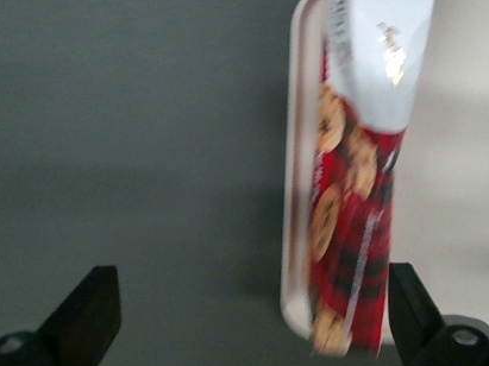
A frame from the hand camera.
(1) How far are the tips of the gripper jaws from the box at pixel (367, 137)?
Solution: 10.5 cm.
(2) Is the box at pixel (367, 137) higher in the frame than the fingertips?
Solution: Yes.
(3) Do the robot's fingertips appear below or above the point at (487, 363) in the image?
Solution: Above.
